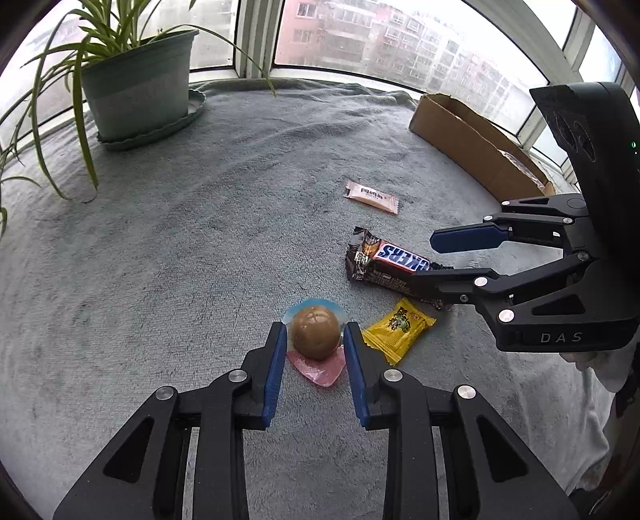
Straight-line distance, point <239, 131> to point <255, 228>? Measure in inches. Around 5.4in.
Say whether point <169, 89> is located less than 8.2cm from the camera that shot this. nope
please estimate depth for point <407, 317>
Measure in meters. About 0.139m.
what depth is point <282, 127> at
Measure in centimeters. I'd estimate 24.0cm.
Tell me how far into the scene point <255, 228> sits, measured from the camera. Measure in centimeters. Depth: 16.3cm.
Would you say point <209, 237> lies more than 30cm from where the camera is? nope
